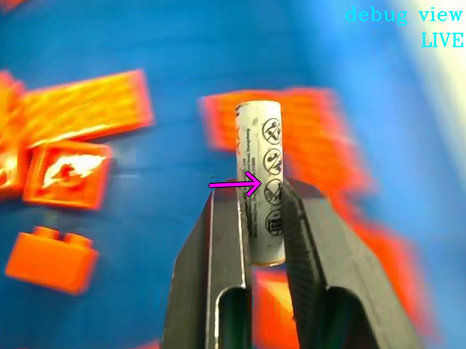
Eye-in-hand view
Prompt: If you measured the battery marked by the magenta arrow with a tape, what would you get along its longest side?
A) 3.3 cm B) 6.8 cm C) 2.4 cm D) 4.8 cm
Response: D

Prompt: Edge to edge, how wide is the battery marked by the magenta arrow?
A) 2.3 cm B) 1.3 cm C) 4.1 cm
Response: B

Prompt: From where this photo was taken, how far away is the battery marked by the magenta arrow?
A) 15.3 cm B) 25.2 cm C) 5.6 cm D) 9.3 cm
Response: D

